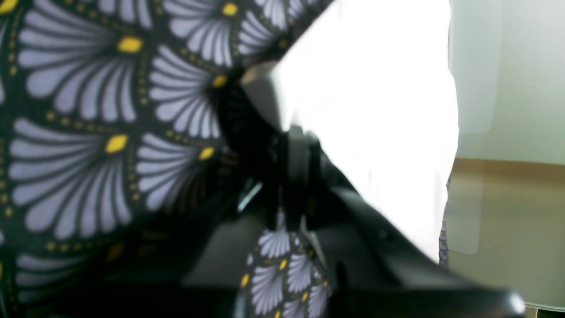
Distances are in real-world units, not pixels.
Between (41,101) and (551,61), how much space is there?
0.89 m

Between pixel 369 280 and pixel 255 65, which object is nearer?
pixel 369 280

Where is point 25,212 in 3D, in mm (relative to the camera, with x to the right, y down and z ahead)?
(-69, 13, 62)

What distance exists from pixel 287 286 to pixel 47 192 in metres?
0.12

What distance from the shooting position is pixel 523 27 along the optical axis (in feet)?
1.82

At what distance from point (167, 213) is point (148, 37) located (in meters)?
0.06

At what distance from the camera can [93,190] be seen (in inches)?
2.85

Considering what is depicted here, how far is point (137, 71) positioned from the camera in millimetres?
79

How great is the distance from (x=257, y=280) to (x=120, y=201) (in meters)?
0.08

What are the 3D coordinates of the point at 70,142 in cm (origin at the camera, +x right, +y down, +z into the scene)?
(-6.2, -0.5, 6.8)

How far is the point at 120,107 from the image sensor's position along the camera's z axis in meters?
0.08

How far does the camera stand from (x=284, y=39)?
130mm

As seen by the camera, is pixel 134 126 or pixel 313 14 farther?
pixel 313 14

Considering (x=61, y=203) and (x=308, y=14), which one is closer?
(x=61, y=203)

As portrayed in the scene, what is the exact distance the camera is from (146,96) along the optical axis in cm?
8.2

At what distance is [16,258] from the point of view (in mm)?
61

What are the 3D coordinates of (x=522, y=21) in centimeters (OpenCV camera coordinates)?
(55.2, -32.9, 55.0)

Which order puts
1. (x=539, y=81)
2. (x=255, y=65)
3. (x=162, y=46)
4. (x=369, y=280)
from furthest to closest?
(x=539, y=81), (x=255, y=65), (x=162, y=46), (x=369, y=280)

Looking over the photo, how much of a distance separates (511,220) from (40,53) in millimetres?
1002

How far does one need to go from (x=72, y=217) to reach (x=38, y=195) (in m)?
0.01

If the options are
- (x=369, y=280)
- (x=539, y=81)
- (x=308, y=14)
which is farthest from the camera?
(x=539, y=81)

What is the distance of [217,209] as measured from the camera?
0.07 metres

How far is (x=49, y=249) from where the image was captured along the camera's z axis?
6.6 cm
